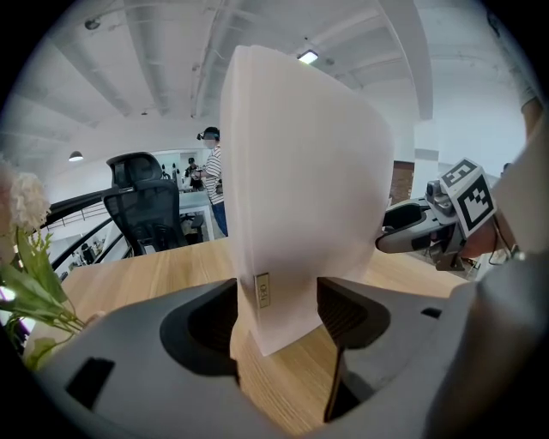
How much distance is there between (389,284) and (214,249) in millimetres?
543

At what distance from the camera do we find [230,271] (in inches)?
12.81

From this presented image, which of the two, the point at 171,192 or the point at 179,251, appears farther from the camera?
the point at 171,192

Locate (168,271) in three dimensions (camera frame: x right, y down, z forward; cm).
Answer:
(-31.1, 16.0, 29.4)

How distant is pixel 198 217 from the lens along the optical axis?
1.028 m

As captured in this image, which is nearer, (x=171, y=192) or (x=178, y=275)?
(x=178, y=275)

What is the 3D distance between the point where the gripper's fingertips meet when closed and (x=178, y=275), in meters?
0.343

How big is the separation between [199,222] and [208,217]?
0.241m

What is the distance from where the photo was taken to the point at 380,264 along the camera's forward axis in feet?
1.076

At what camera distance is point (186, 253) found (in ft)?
1.266

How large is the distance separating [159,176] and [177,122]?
18.376 ft

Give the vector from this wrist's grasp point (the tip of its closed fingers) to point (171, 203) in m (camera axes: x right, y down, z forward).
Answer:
(-0.580, -0.122, 0.482)

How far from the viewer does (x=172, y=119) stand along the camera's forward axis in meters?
3.464

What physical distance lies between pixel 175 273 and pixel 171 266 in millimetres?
44

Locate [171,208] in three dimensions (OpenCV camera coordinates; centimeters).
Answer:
(-57.8, -4.1, 60.7)

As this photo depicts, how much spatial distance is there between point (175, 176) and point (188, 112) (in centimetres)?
272.2

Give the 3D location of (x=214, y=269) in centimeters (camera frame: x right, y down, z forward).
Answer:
(-17.0, 15.0, 32.7)

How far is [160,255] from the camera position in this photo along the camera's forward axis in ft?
1.171

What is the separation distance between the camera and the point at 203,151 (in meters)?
4.868

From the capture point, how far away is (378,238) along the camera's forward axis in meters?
0.144

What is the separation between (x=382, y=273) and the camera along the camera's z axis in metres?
0.292

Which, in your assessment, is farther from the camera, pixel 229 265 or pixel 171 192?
pixel 171 192

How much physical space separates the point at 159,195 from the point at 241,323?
2.360 ft

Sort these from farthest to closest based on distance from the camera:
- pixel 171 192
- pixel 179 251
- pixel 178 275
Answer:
1. pixel 171 192
2. pixel 179 251
3. pixel 178 275

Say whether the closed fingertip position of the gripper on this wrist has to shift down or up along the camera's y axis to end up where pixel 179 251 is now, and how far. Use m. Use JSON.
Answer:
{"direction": "down", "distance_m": 0.073}

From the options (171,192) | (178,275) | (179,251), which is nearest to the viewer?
(178,275)
